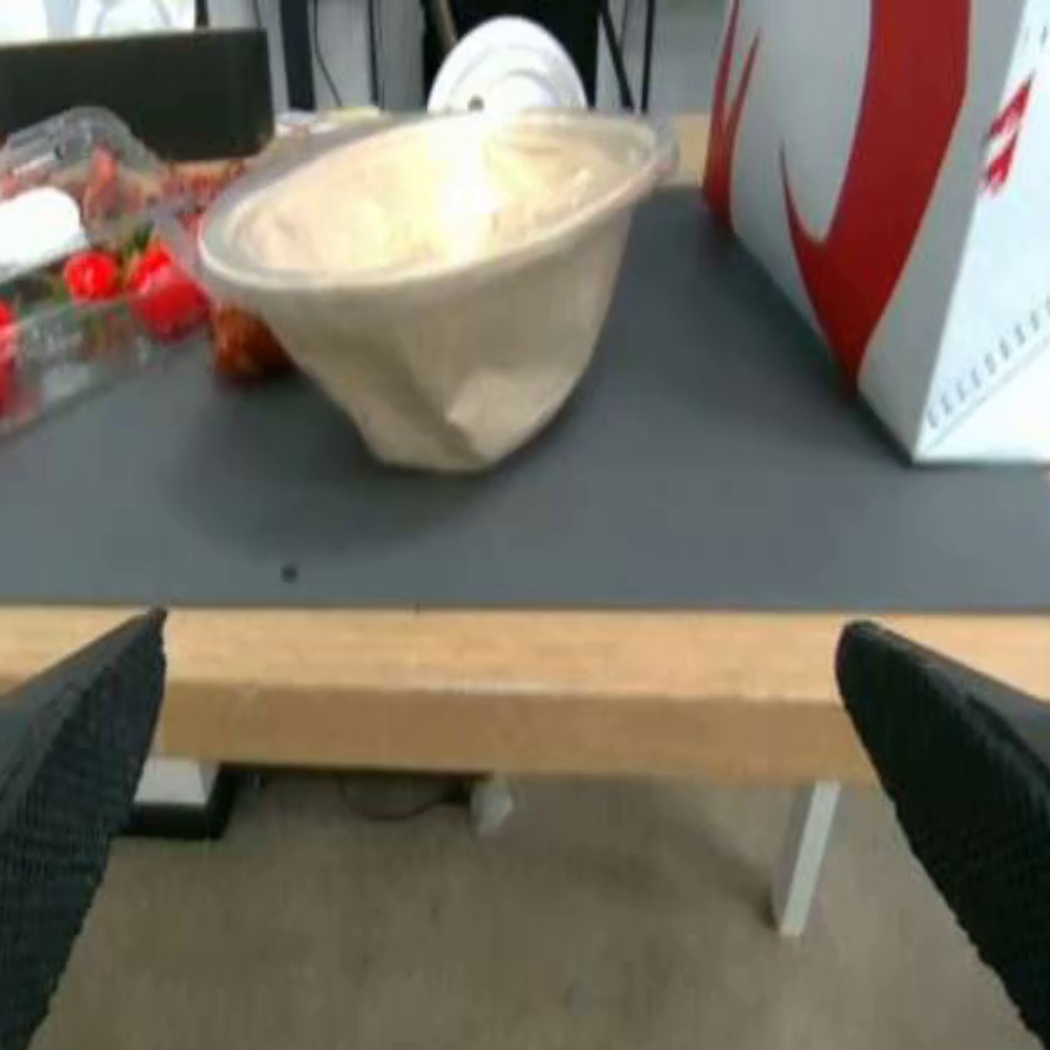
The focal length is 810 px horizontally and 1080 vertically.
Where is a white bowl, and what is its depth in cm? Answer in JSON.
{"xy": [479, 294], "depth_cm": 22.7}
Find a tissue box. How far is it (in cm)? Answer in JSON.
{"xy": [980, 189], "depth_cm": 23.3}
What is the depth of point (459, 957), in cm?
111.4
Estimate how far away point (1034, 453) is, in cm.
26.3
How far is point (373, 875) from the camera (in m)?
1.203
